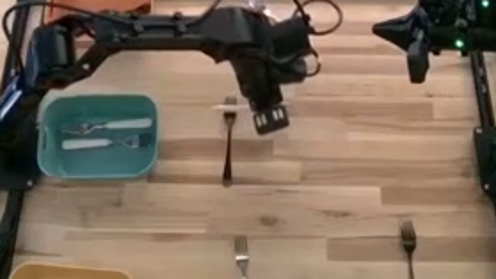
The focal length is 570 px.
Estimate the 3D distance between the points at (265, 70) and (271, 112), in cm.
7.1
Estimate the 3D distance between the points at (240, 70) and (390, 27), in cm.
24.1
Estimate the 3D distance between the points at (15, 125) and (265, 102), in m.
0.40
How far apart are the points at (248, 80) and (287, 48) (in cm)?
9.4
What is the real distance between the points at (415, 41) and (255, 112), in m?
0.28
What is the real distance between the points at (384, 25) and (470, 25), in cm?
13.0
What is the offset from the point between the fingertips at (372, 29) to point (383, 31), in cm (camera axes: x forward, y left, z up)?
-1.8, -1.3, -0.4
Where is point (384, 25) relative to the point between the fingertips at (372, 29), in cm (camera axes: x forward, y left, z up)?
-1.8, -1.5, 0.4
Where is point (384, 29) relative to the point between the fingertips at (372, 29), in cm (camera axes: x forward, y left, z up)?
-2.4, -1.4, -0.2
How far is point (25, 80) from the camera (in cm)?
80.1
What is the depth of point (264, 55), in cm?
84.2
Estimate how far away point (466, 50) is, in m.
0.82
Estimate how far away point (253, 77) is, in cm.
91.3
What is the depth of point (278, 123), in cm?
92.0
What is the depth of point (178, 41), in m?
0.78
